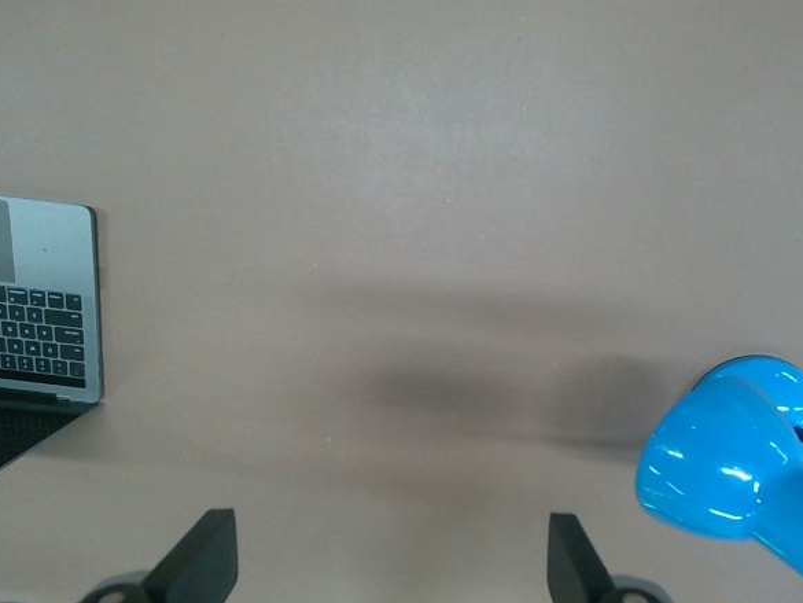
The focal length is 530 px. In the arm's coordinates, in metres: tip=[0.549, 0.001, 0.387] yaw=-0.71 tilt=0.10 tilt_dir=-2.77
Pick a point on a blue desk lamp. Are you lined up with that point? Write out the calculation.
Blue desk lamp: at (724, 473)
Spot straight below the gripper: (437, 310)
Offset right in the image ≈ 0.181 m
Offset up in the image ≈ -0.060 m
Image right, in the arm's axes = (cos(yaw), sin(yaw)) = (cos(-0.71), sin(-0.71)) = (0.758, -0.652)
Image up, in the arm's axes = (-sin(yaw), cos(yaw)) = (0.652, 0.758)
Move = offset right * image right + offset up * image up = 0.181 * (0.758, -0.652) + (-0.060) * (0.652, 0.758) = (0.098, -0.163) m
Goal = tip + move = (0.549, 0.001) + (0.098, -0.163) = (0.647, -0.162) m
Length of the move = sqrt(0.098^2 + (-0.163)^2) = 0.190 m
Lined up (within 0.02 m)? 0.190 >= 0.02, so no
